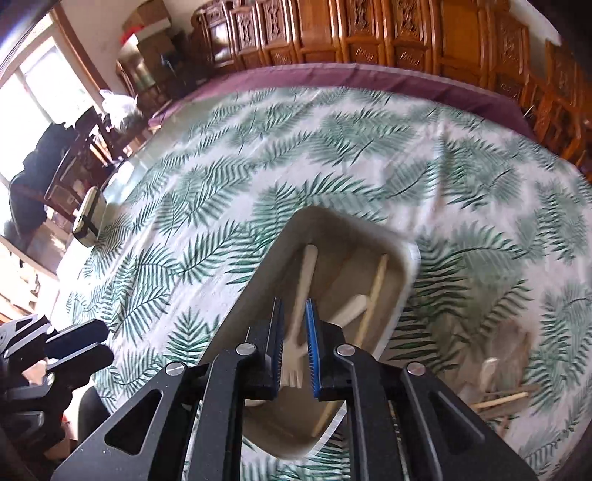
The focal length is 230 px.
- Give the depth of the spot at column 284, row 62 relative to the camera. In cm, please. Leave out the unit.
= 96.3
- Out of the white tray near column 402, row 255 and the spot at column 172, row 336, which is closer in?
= white tray near column 402, row 255
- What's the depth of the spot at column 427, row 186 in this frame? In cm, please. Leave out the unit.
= 25.4
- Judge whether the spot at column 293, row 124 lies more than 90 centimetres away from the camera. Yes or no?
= No.
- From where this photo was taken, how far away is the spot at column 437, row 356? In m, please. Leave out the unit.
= 0.166
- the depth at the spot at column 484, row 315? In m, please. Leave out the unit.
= 0.167
